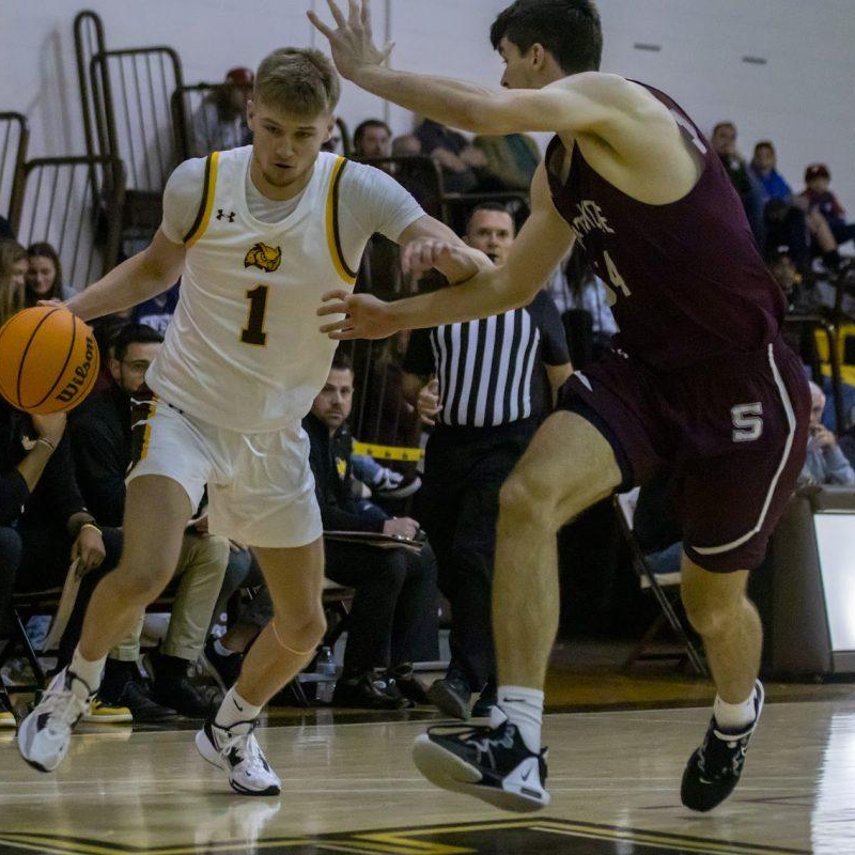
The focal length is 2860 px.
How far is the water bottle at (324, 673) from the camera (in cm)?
1367.4
